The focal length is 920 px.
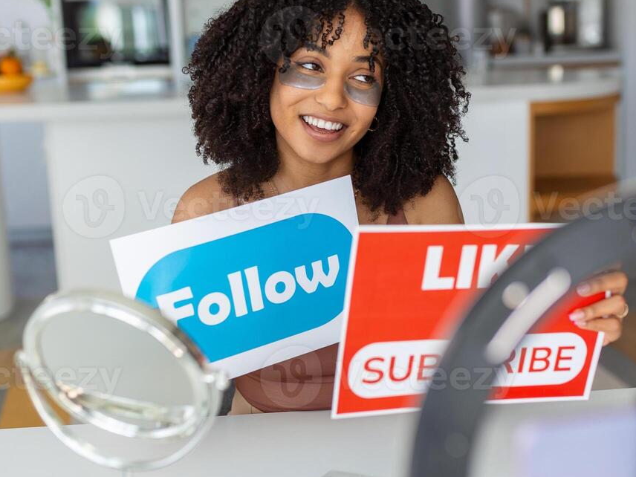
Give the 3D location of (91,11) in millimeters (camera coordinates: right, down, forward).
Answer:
(-1242, -1248, 5075)

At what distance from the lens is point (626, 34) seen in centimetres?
512

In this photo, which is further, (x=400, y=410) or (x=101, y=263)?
(x=101, y=263)

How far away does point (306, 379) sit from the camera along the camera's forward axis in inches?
49.6

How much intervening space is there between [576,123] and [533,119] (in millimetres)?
733

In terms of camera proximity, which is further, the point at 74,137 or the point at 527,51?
the point at 527,51

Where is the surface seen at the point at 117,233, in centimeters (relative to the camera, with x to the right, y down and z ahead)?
(-66, -2, 307)

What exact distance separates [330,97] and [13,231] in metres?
4.31

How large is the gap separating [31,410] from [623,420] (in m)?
2.56

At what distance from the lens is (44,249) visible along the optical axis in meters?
5.12

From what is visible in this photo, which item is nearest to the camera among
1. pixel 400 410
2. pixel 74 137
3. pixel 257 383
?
pixel 400 410

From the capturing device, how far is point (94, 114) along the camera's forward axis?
9.66 ft

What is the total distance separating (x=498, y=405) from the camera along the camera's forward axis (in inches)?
40.9

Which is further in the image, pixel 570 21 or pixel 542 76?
pixel 570 21

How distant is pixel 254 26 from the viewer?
142cm

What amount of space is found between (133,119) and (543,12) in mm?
3441

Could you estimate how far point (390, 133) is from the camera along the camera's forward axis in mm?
1481

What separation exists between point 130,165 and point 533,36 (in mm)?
3529

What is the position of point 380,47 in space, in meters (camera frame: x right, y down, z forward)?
(0.09, -0.28, 1.35)

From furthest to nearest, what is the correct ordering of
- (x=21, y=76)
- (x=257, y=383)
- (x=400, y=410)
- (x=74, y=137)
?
1. (x=21, y=76)
2. (x=74, y=137)
3. (x=257, y=383)
4. (x=400, y=410)

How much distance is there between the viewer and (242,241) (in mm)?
1011

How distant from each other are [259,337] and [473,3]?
4538mm

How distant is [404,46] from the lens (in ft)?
4.56
